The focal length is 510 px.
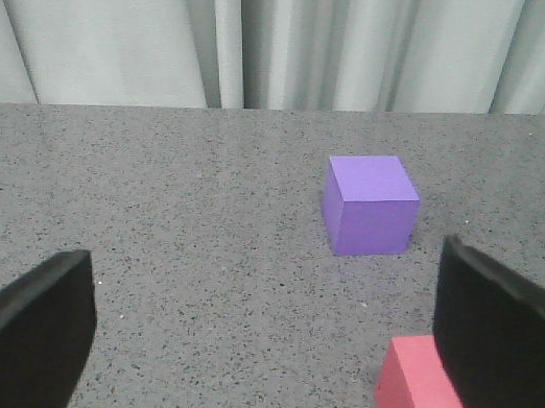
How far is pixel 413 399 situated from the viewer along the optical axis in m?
0.277

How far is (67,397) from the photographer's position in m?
0.090

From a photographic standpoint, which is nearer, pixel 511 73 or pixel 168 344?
pixel 168 344

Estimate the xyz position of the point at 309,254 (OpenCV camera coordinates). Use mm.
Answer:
(31, 41, 432)

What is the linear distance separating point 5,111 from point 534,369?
61.4 cm

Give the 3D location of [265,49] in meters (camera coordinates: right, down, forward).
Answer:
(-0.008, -0.184, 0.599)

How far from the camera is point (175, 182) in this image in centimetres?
49.5

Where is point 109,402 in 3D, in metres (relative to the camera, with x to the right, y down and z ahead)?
(-0.101, 0.122, 0.328)

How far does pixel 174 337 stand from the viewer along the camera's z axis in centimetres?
36.5

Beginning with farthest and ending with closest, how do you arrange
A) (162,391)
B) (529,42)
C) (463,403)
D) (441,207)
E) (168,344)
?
(529,42), (441,207), (168,344), (162,391), (463,403)

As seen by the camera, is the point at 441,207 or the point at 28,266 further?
the point at 441,207

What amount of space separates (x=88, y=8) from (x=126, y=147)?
0.154 m

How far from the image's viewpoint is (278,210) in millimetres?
472

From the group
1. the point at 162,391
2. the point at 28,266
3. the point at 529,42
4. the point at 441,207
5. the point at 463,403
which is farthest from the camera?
the point at 529,42

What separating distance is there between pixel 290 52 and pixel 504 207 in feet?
0.927

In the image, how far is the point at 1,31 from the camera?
526 mm

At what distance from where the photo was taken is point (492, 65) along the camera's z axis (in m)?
0.595

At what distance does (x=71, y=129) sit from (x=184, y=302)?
27.2 cm

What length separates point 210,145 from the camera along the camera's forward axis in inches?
21.49

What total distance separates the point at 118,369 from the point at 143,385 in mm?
21

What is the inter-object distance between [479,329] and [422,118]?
56.1 cm

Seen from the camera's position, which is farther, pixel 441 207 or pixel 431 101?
pixel 431 101

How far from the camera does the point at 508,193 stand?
20.28 inches
